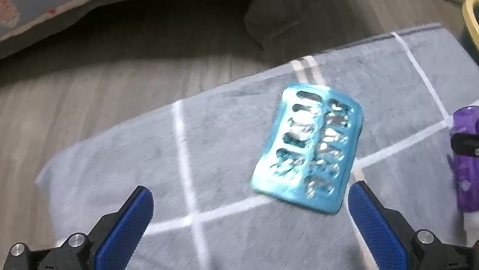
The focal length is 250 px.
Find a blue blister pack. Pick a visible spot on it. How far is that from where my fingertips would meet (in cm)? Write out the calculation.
Where the fingertips would meet: at (251, 182), depth ≈ 13.1 cm
Blue blister pack: at (303, 167), depth ≈ 17.6 cm
Ahead = object depth - fingertip depth = 17.6 - 13.1 = 4.5 cm
Right of the fingertips ≈ 3.8 cm
Down from the fingertips ≈ 0.1 cm
Distance = √(ahead² + right² + down²) = √(4.5² + 3.8² + 0.1²) = 5.9 cm
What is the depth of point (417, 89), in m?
0.203
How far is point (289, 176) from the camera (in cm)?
17.4
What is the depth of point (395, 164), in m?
0.175
